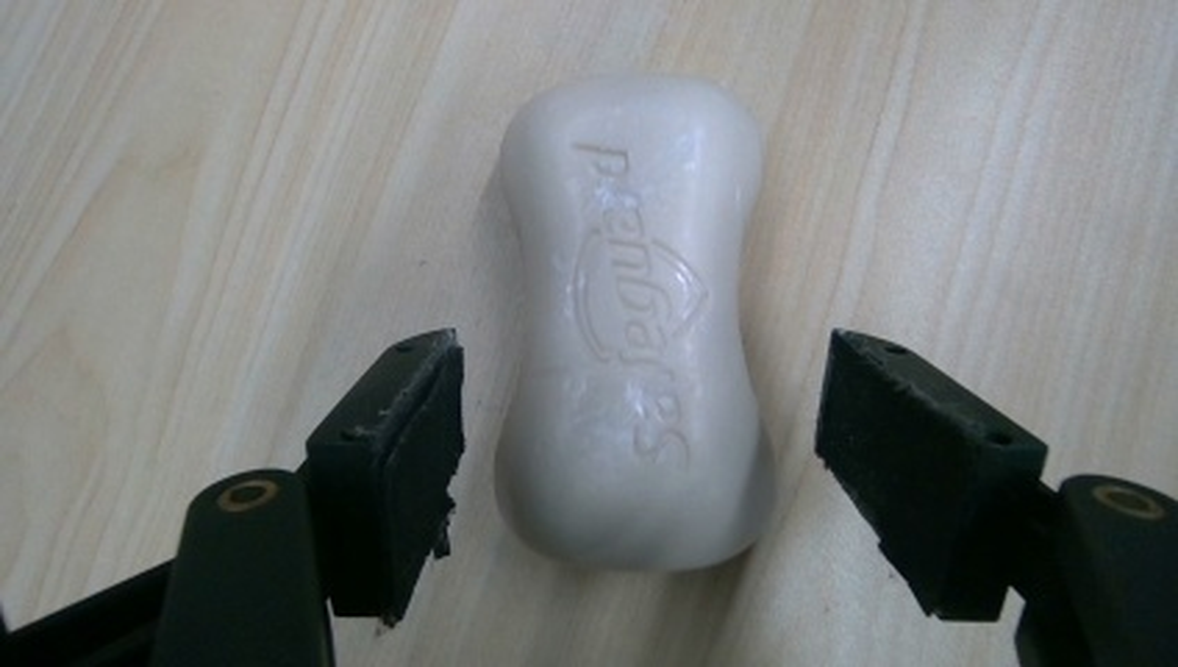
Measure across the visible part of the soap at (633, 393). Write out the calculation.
Physical size ≈ 8.9 cm
Opposite edges: (633, 76), (633, 568)
Apparent size = 568 - 76 = 492 px
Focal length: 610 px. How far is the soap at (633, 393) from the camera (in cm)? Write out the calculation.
Distance from the camera = focal length × physical size / apparent size = 610 × 8.9 / 492 = 11.0 cm
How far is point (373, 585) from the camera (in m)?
0.070
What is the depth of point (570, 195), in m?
0.107
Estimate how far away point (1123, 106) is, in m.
0.129
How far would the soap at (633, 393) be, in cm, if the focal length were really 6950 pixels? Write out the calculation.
Distance from the camera = focal length × physical size / apparent size = 6950 × 8.9 / 492 = 125.7 cm
